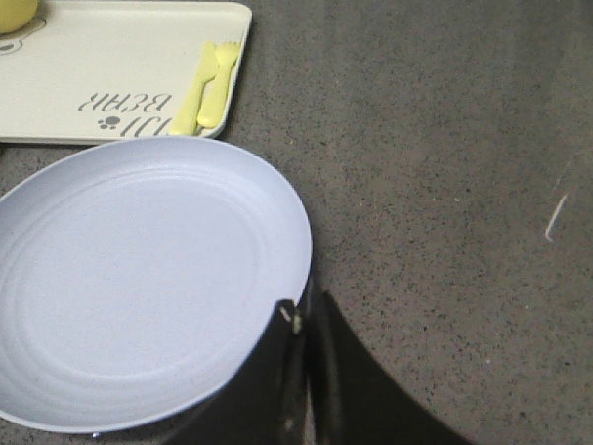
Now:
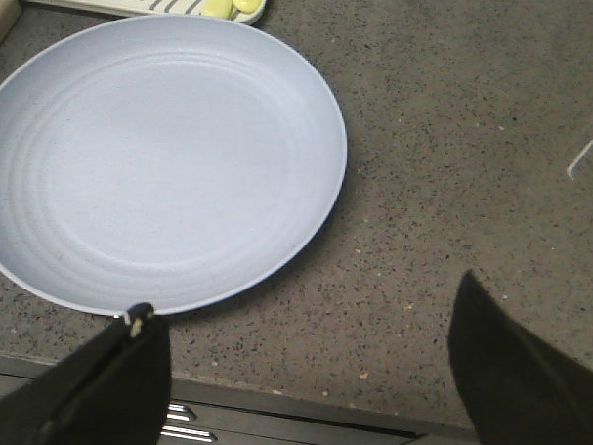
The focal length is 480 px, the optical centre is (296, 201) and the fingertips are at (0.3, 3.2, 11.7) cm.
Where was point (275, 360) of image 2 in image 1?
out of view
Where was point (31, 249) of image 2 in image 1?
[7, 376]
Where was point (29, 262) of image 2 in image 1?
[5, 389]
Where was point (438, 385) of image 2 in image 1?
out of view
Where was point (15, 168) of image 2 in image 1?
out of view
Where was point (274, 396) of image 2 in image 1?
out of view
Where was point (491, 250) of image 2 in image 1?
[467, 317]
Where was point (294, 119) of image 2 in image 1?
[261, 216]
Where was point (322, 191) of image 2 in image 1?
[293, 281]
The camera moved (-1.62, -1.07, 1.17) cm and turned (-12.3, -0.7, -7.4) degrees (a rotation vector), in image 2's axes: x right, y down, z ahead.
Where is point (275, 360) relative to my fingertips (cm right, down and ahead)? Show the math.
In image 1: out of view, so can't triangulate
Estimated depth ≈ 25.9 cm
Right of the camera = (x - centre x) * depth / focal length = (275 - 296) * 25.9 / 480 = -1.1 cm
Down from the camera = (y - centre y) * depth / focal length = (360 - 201) * 25.9 / 480 = 8.6 cm
Offset = (right, down, depth) - fingertips = (-1.1, 8.6, 25.9) - (0.3, 3.2, 11.7) = (-1.4, 5.4, 14.2) cm
Is that point where the fingertips would close? no
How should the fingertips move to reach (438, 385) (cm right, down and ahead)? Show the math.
In image 1: out of view, so can't triangulate
Estimated depth ≈ 25.6 cm
Right of the camera = (x - centre x) * depth / focal length = (438 - 296) * 25.6 / 480 = 7.6 cm
Down from the camera = (y - centre y) * depth / focal length = (385 - 201) * 25.6 / 480 = 9.8 cm
Offset = (right, down, depth) - fingertips = (7.6, 9.8, 25.6) - (0.3, 3.2, 11.7) = (7.3, 6.6, 13.9) cm
Is that point where the fingertips would close? no
